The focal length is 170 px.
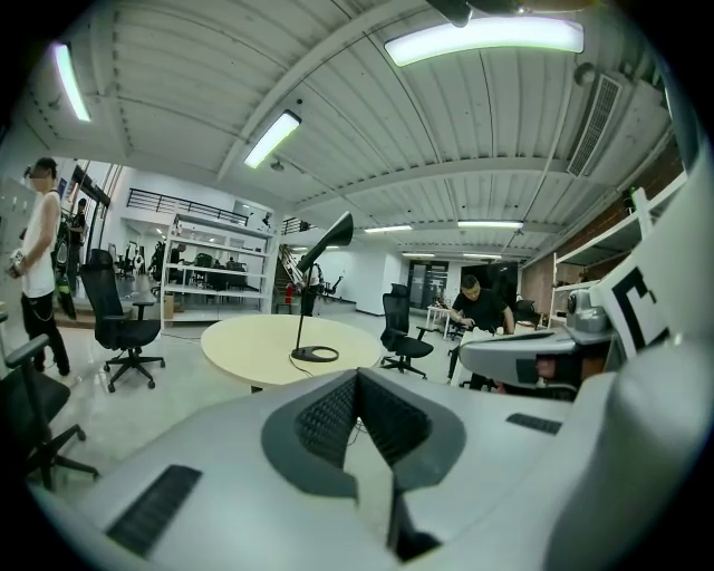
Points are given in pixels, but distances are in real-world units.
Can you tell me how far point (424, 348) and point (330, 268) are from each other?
536.9 centimetres

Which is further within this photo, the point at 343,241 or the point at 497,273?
the point at 497,273

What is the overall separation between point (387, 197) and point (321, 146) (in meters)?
1.74

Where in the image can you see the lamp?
(319, 251)

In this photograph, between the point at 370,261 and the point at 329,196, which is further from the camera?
the point at 370,261

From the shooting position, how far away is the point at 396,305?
2216 millimetres

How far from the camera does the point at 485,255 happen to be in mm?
4518

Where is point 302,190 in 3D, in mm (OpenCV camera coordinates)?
(-1154, -2071, 3318)

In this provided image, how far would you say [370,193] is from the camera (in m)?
3.19

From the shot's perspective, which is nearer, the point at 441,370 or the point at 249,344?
the point at 249,344

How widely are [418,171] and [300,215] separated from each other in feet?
10.58

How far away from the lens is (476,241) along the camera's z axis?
452.4 centimetres

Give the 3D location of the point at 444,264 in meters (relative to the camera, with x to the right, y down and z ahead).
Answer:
(2.897, -0.646, 5.109)

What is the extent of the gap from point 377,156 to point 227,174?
117.07 inches

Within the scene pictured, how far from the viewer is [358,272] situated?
6.07 meters

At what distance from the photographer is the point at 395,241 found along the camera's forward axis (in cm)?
554.7

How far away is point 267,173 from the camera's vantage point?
2.65 meters

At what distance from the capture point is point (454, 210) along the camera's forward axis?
313.8 cm
